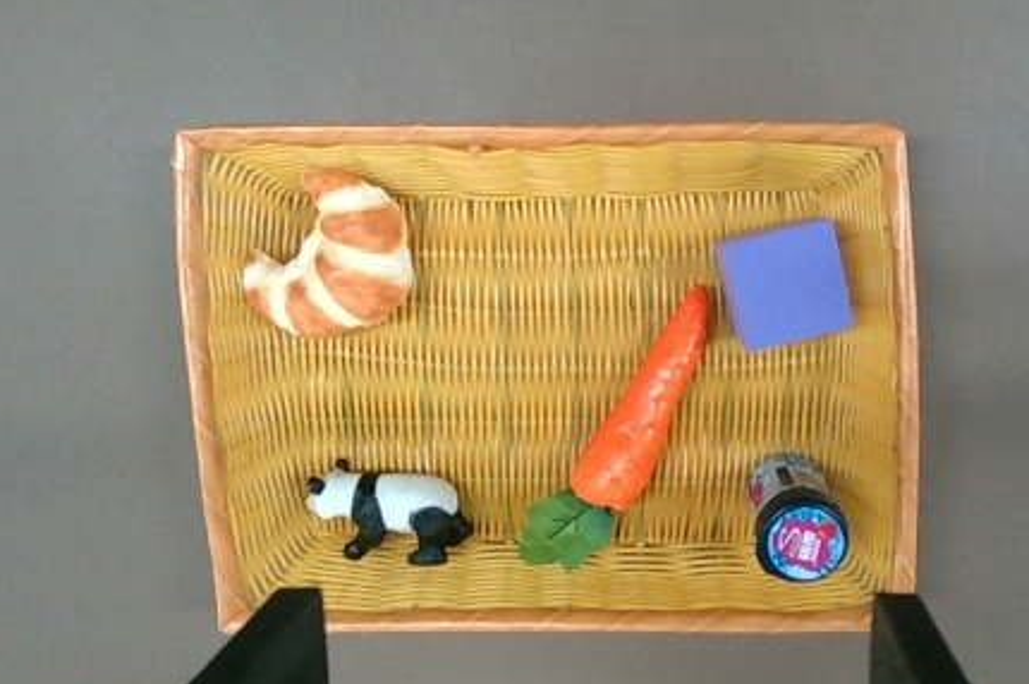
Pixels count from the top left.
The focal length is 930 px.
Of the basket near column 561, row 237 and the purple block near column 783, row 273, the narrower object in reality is the purple block.
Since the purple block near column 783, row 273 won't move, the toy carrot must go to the right in the image to meet it.
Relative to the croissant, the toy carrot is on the right in the image.
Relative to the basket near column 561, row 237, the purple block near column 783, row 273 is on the right in the image.
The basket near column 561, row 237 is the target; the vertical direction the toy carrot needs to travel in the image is up.
